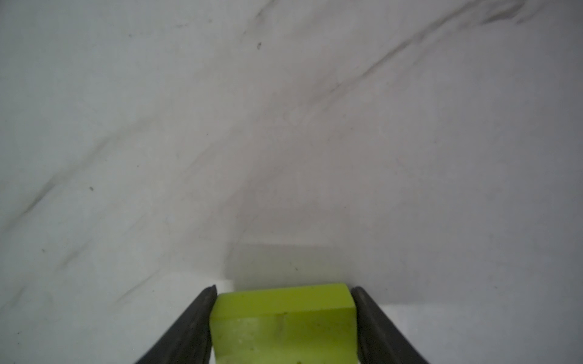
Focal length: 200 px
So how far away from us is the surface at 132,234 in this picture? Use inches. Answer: 4.1 in
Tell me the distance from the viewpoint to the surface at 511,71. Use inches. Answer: 3.0 in
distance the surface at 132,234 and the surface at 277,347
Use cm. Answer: 8.6 cm
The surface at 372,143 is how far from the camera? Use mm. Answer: 86 mm
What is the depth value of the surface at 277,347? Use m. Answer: 0.083 m
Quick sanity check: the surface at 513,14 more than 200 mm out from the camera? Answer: nope
